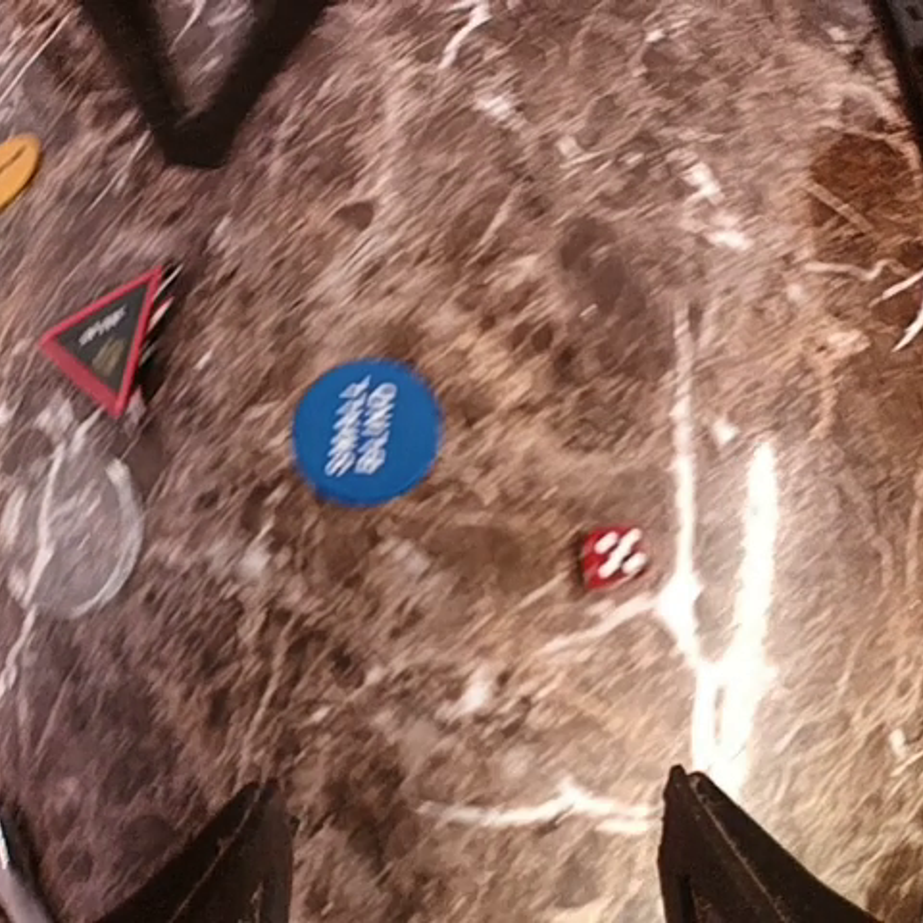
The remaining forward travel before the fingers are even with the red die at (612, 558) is 9.3 cm.
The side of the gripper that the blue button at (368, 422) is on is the left.
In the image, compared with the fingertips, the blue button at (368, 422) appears higher.
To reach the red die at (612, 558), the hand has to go right.
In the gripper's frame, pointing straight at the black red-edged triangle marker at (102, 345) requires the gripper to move up.
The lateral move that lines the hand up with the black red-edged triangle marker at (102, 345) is 13.7 cm to the left.
